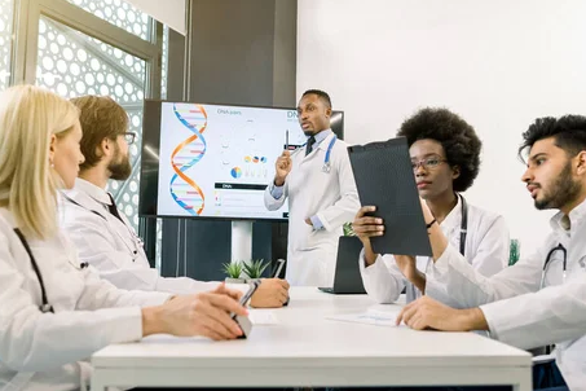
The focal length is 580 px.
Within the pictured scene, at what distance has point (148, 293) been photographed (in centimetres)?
145

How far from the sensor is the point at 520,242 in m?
3.53

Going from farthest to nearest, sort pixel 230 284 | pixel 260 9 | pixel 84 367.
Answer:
pixel 260 9, pixel 230 284, pixel 84 367

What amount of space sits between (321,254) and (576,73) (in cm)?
186

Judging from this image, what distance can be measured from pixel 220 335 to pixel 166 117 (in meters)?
2.97

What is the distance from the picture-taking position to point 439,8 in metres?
3.93

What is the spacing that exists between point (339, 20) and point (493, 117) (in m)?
1.35

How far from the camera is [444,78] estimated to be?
3.88 metres

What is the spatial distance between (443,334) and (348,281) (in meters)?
0.94

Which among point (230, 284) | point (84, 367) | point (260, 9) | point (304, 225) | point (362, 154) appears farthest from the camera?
point (260, 9)

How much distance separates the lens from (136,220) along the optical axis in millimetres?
4210

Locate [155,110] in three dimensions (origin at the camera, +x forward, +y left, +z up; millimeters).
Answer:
(3768, 884, 546)

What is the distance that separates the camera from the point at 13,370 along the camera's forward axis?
3.31 ft

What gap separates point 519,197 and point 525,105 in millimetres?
571

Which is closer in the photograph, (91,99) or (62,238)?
(62,238)

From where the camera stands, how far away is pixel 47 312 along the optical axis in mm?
1034

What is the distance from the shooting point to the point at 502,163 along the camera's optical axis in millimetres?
3636

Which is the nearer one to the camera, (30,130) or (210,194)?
(30,130)

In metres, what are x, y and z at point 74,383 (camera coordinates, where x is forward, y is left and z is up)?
(1.06, 0.40, -0.35)

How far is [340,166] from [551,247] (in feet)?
6.49

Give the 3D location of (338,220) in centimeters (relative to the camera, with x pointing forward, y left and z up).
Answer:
(333, -26, -15)

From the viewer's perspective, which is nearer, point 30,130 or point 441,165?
point 30,130

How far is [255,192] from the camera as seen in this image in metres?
3.83
